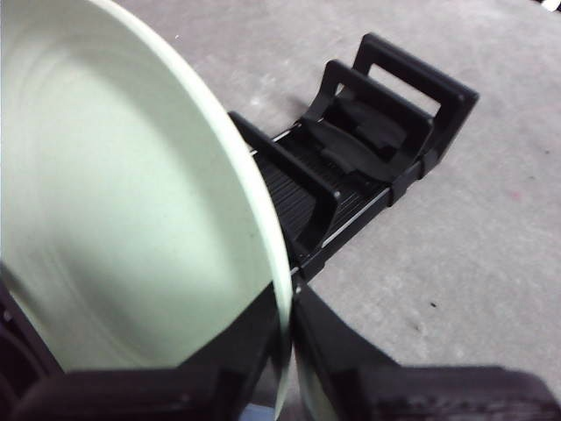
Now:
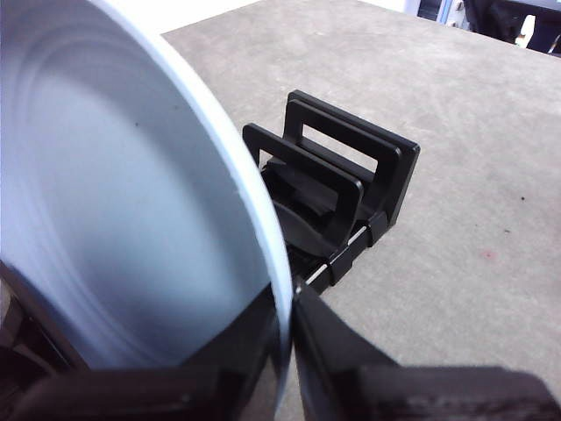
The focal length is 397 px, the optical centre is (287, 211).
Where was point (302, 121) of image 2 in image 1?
[375, 62]
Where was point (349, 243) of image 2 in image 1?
[407, 172]
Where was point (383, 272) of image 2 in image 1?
[430, 200]
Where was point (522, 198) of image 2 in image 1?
[547, 152]
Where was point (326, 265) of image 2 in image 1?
[388, 188]
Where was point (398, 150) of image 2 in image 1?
[461, 96]
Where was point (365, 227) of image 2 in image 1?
[420, 162]
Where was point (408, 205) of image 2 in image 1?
[451, 148]
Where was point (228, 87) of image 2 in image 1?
[286, 21]
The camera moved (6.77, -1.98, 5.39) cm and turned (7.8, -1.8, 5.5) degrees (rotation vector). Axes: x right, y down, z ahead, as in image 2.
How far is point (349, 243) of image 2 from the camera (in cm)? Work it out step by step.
In image 1: (407, 172)
Lens distortion: small
Corrected for the turn = (407, 172) rotated by (-7.8, 1.8, -5.5) degrees = (418, 214)
Parallax in x = 418 - 349 = 69 px
Pixels from centre = 418 - 287 = 131 px
Depth = (focal length * move right - pixels from centre * move ahead) / parallax = (397 * 6.77 - 131 * 5.39) / 69 = (2687.69 - 706.09) / 69 = 1981.6 / 69 = 28.7 cm
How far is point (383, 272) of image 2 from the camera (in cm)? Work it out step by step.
In image 1: (430, 200)
Lens distortion: small
Corrected for the turn = (430, 200) rotated by (-7.8, 1.8, -5.5) degrees = (446, 240)
Parallax in x = 446 - 383 = 63 px
Pixels from centre = 446 - 287 = 159 px
Depth = (focal length * move right - pixels from centre * move ahead) / parallax = (397 * 6.77 - 159 * 5.39) / 63 = (2687.69 - 857.01) / 63 = 1830.68 / 63 = 29.1 cm
